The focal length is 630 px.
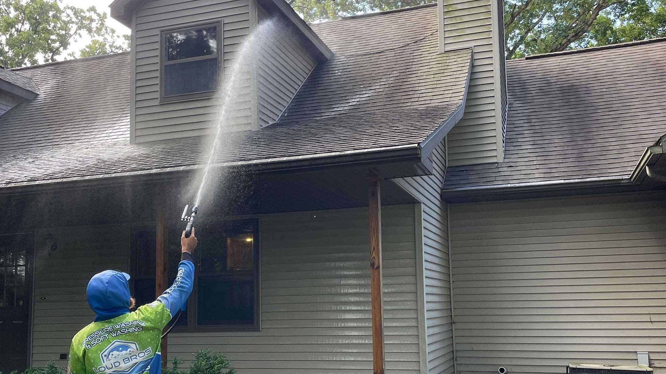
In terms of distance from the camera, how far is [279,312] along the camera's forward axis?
8539 millimetres

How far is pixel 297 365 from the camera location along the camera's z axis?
830 centimetres

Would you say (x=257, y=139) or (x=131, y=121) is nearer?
(x=257, y=139)

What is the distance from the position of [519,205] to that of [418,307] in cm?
248

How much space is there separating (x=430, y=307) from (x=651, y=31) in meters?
16.1

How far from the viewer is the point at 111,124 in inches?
398

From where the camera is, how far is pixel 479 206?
942 centimetres

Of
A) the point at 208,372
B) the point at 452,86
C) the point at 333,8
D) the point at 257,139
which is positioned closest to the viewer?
the point at 208,372

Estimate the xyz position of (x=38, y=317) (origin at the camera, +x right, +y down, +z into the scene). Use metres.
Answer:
(-4.50, 2.00, 9.59)

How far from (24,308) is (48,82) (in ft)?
16.6

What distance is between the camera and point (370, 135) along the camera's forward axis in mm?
6320

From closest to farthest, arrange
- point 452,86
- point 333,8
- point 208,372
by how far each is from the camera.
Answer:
1. point 208,372
2. point 452,86
3. point 333,8

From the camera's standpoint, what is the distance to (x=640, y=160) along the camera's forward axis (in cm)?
717

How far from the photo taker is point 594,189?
28.2ft

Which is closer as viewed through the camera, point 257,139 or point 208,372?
point 208,372

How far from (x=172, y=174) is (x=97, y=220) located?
10.2ft

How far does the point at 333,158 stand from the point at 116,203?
3160 mm

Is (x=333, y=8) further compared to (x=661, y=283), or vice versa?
(x=333, y=8)

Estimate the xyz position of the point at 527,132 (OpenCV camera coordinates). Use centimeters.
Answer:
(308, -86, 995)

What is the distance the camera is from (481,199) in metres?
9.28

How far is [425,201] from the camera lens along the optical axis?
8273 millimetres

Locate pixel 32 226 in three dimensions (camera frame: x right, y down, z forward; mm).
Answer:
(-4381, 574, 9148)

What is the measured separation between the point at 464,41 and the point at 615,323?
4.85 meters
